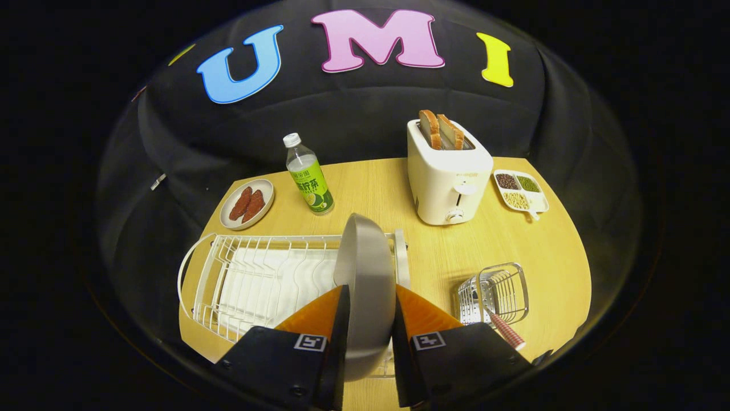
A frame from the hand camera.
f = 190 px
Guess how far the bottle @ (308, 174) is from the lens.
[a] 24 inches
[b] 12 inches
b
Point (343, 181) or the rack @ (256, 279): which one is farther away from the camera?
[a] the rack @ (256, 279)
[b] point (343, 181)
b
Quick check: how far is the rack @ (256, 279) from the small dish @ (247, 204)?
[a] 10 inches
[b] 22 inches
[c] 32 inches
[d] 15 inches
a
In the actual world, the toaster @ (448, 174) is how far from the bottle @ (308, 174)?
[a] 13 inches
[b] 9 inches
b
